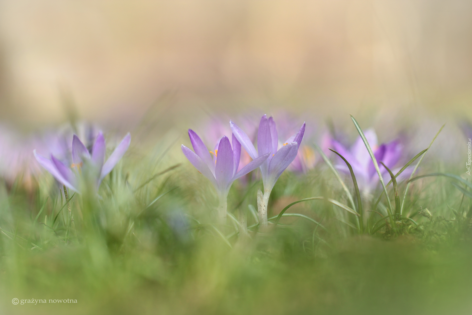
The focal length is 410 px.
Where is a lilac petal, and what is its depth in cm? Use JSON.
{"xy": [224, 163], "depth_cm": 25.9}
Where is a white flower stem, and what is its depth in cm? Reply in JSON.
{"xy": [263, 206], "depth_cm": 27.2}
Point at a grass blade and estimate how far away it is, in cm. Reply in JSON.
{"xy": [377, 169], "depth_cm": 29.4}
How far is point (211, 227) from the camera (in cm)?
27.9
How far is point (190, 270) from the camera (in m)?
0.241
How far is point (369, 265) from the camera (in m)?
0.226
